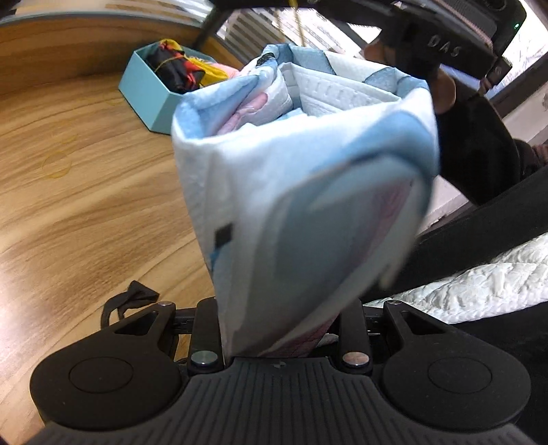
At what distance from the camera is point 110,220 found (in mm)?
271

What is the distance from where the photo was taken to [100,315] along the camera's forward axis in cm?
20.7

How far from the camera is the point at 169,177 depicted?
0.37 meters

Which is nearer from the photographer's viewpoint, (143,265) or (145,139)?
(143,265)

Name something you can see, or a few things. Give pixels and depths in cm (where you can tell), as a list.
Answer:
- shopping bag (301, 192)
- teal box (151, 99): 35.9 cm
- table (86, 205): 25.3 cm
- black strap (134, 301): 24.4 cm

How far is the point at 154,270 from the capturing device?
0.28 meters

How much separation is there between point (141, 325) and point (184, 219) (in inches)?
11.69

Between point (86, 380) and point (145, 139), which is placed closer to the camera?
point (86, 380)

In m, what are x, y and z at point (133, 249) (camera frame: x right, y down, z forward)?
(-0.179, 0.030, 0.275)

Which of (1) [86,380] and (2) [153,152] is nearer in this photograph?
(1) [86,380]

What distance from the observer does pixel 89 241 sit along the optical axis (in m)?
0.24

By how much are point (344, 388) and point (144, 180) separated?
376mm

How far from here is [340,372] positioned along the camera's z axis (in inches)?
2.09

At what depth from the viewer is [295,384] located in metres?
0.05

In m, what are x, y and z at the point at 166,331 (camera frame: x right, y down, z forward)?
(-0.037, 0.035, 0.073)

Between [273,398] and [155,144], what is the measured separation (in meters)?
0.44

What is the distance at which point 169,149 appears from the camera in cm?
40.5

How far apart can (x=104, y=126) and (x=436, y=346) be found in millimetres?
470
